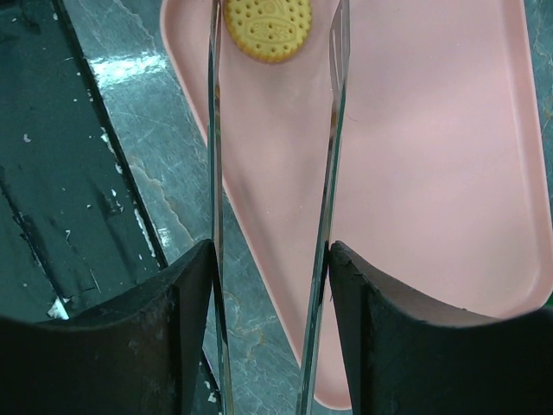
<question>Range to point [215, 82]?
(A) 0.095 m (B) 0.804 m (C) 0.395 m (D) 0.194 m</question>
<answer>(D)</answer>
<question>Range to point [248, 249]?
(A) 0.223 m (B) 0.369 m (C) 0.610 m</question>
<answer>(A)</answer>
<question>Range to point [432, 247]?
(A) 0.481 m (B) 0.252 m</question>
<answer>(B)</answer>
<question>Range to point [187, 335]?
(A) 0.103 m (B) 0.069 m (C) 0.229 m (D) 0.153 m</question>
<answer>(A)</answer>
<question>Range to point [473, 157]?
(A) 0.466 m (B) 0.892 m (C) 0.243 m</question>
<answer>(C)</answer>
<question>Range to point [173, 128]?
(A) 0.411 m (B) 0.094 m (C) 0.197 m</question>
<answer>(C)</answer>
